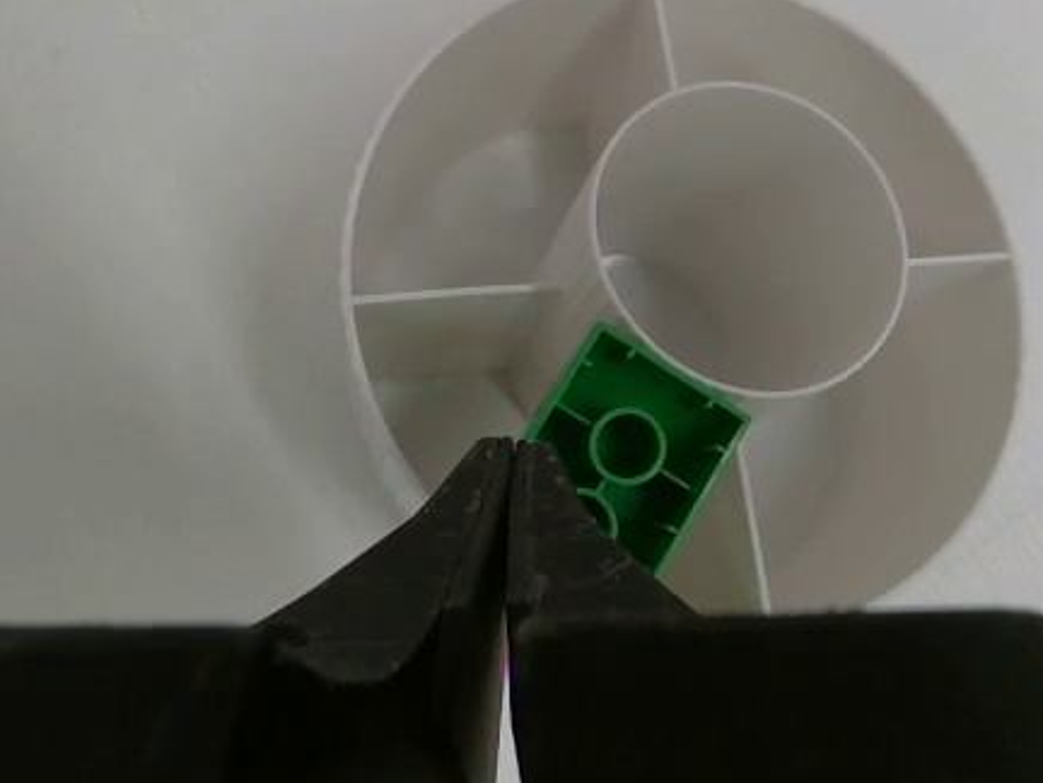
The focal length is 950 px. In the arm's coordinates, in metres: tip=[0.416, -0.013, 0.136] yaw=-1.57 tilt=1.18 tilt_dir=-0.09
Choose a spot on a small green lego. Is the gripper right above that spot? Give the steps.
Small green lego: pixel (643, 438)
Spot straight below the gripper: (432, 534)
Gap right in the image ≈ 0.025 m
Gap up in the image ≈ 0.006 m
Image right, in the arm's axes = (cos(yaw), sin(yaw)) = (cos(-1.57), sin(-1.57)) = (0.001, -1.000)
Image up, in the arm's axes = (-sin(yaw), cos(yaw)) = (1.000, 0.001)
Move = gap right × image right + gap up × image up = 0.025 × (0.001, -1.000) + 0.006 × (1.000, 0.001) = (0.006, -0.025) m
Goal = tip + move = (0.416, -0.013) + (0.006, -0.025) = (0.422, -0.038) m
Length of the move = √(0.006² + (-0.025)²) = 0.026 m
Lined up (within 0.02 m)? 0.026 ≥ 0.02, so no
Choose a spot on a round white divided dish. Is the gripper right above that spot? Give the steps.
Round white divided dish: pixel (674, 155)
Spot straight below the gripper: (432, 534)
Gap right in the image ≈ 0.044 m
Gap up in the image ≈ 0.078 m
Image right, in the arm's axes = (cos(yaw), sin(yaw)) = (cos(-1.57), sin(-1.57)) = (0.001, -1.000)
Image up, in the arm's axes = (-sin(yaw), cos(yaw)) = (1.000, 0.001)
Move = gap right × image right + gap up × image up = 0.044 × (0.001, -1.000) + 0.078 × (1.000, 0.001) = (0.078, -0.044) m
Goal = tip + move = (0.416, -0.013) + (0.078, -0.044) = (0.494, -0.057) m
Length of the move = √(0.078² + (-0.044)²) = 0.090 m
Lined up (within 0.02 m)? 0.090 ≥ 0.02, so no
